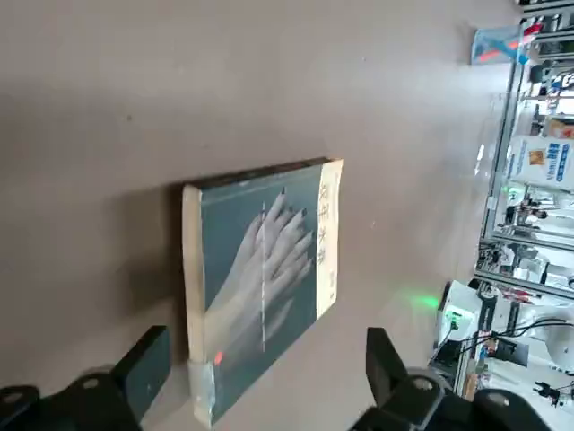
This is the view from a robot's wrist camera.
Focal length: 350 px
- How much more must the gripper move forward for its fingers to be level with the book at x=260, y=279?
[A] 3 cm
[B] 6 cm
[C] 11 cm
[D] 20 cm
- C
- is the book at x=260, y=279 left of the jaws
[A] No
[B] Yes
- B
